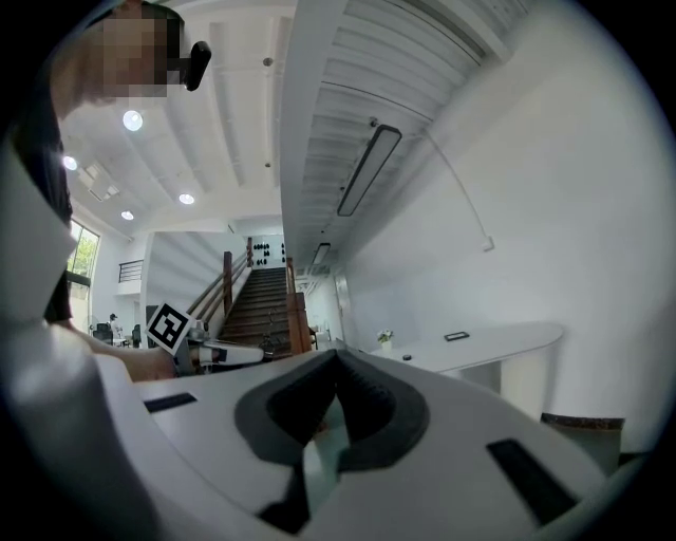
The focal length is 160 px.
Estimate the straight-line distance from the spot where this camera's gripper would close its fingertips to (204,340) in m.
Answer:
0.245

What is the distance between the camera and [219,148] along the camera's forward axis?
3.150 meters

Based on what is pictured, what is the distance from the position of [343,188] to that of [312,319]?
13.822ft

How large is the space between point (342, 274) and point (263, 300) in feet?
6.475

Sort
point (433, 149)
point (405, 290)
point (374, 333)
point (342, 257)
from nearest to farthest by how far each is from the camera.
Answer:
point (433, 149) → point (405, 290) → point (374, 333) → point (342, 257)

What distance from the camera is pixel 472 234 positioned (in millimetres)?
1022

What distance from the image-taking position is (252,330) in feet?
7.875

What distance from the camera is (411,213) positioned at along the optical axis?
1642mm

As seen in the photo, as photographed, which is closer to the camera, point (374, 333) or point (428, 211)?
point (428, 211)

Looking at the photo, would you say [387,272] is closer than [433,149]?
No

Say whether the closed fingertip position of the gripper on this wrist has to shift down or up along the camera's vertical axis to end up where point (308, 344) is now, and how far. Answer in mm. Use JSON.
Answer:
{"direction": "down", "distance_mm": 576}

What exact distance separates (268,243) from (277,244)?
41.0cm

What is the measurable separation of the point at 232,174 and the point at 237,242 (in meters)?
2.356

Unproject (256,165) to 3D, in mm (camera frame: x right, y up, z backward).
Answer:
(-2591, 3258, -4039)

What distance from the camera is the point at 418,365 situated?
0.694m

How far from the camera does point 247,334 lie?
2.290m

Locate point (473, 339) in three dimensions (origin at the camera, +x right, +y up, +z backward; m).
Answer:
(0.828, -0.427, -0.770)

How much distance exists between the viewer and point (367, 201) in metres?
2.328

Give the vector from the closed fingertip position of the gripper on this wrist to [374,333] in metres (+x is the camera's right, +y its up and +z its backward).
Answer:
(0.610, -1.049, -2.559)

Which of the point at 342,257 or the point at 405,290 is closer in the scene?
the point at 405,290

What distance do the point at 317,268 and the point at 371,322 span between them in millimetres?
2752

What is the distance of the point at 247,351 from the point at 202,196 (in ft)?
22.543

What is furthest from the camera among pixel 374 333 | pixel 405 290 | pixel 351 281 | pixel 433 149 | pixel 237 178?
pixel 237 178

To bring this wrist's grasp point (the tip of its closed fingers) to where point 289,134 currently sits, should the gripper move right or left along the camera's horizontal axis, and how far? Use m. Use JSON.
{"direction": "left", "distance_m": 0.365}

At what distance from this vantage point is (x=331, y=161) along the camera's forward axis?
1548 mm

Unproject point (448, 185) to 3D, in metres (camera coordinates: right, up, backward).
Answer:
(0.959, 0.759, -1.151)

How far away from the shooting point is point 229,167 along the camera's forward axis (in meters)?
3.834
